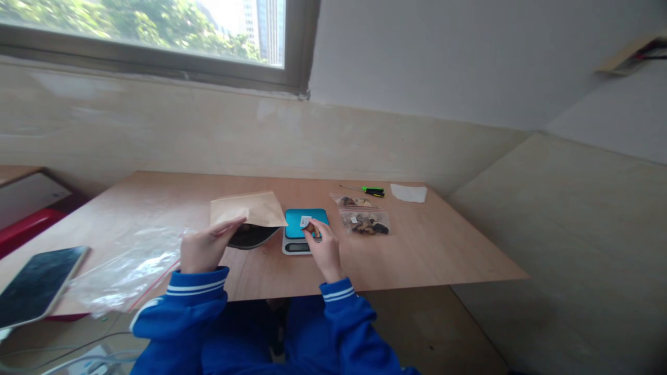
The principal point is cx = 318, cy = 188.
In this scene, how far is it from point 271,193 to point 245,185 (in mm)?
154

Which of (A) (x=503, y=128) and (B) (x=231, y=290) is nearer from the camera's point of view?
(B) (x=231, y=290)

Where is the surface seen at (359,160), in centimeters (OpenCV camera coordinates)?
(15.9, -14.6, 65.1)

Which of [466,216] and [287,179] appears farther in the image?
[466,216]

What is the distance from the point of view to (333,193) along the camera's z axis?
63.3 centimetres

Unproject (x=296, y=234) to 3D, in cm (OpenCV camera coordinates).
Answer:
(-5.8, 16.2, 44.2)

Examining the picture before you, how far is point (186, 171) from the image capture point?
0.650 m

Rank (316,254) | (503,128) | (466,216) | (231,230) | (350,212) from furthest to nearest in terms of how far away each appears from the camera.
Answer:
1. (466,216)
2. (503,128)
3. (350,212)
4. (316,254)
5. (231,230)

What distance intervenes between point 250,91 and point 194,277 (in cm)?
56.3

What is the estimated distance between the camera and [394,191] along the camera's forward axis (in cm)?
73.0

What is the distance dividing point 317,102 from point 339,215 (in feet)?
1.520

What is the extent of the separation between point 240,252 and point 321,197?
326 millimetres

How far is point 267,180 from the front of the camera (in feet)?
2.178

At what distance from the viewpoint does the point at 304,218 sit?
49.6 cm

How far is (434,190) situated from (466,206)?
0.578 ft

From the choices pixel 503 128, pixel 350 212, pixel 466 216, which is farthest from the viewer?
pixel 466 216

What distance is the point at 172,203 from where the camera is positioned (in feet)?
1.682

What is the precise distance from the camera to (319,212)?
52.3 centimetres

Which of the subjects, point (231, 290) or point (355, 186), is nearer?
point (231, 290)

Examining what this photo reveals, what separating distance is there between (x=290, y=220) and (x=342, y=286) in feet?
0.821

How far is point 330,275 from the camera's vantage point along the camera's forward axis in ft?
1.012

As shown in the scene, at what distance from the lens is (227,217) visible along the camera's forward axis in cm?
36.6

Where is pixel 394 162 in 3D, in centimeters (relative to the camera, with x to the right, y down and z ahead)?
(30.9, -14.0, 67.7)
